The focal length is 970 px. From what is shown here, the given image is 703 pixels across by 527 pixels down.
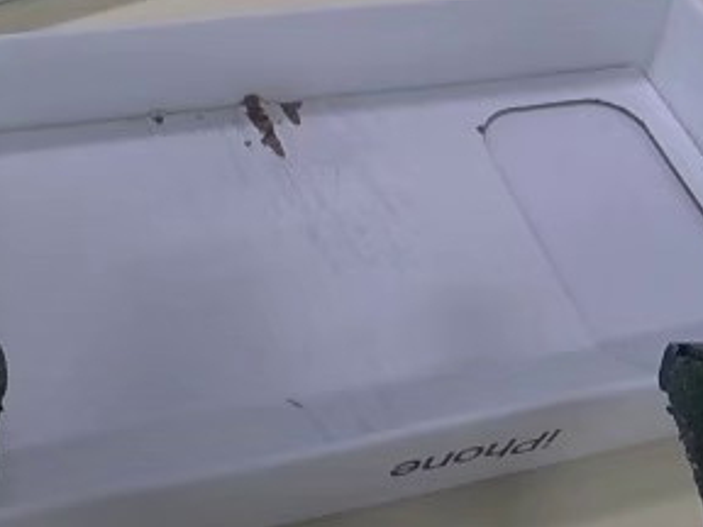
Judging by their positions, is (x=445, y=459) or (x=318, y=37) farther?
(x=318, y=37)

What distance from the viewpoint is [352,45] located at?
21.2 centimetres

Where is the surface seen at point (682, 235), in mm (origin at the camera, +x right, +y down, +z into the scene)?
(68, -6, 206)

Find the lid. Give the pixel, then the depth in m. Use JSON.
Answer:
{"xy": [340, 289], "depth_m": 0.184}

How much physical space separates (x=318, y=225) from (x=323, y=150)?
0.021m

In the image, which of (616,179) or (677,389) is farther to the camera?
(616,179)

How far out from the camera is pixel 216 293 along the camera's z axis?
0.585ft

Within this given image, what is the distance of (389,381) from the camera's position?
0.172 m

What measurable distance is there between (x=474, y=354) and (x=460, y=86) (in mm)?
73

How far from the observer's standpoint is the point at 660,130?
0.223 meters

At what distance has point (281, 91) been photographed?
21.3cm

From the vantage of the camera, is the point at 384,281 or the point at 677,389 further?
the point at 384,281

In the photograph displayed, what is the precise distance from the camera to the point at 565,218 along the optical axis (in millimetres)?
205

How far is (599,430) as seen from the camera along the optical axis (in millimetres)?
163

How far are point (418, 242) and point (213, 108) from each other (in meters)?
0.054

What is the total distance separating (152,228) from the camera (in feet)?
0.608

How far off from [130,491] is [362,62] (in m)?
0.119

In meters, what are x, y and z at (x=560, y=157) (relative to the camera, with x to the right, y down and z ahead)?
(0.045, -0.023, 0.217)
